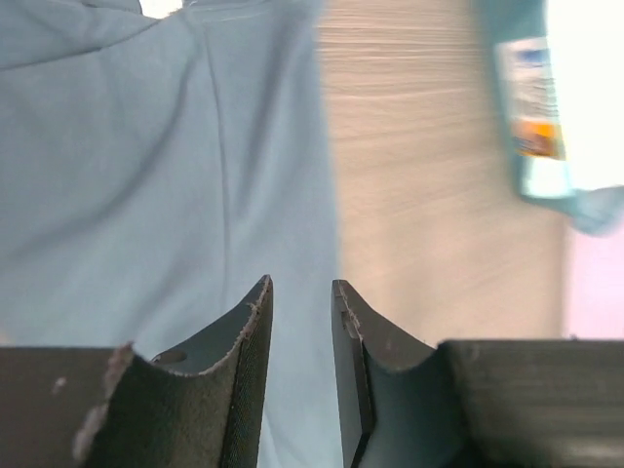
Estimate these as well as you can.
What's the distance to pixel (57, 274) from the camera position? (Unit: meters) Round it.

0.23 m

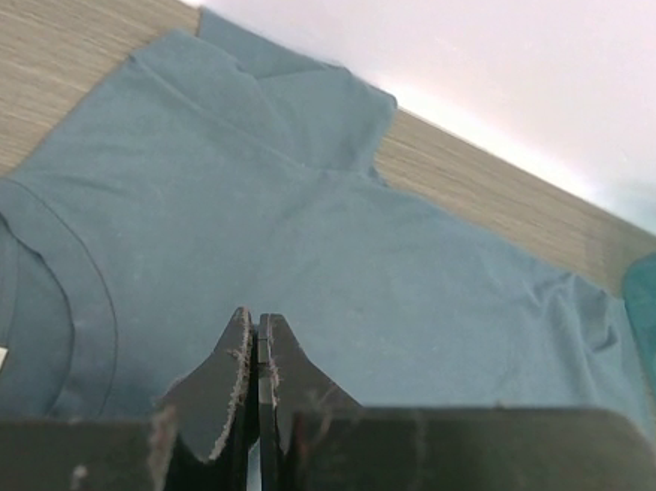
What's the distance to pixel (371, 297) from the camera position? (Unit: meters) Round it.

0.46 m

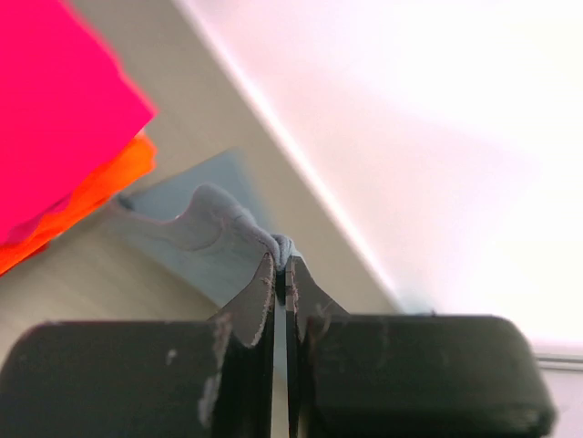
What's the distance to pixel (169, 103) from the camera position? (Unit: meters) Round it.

0.51 m

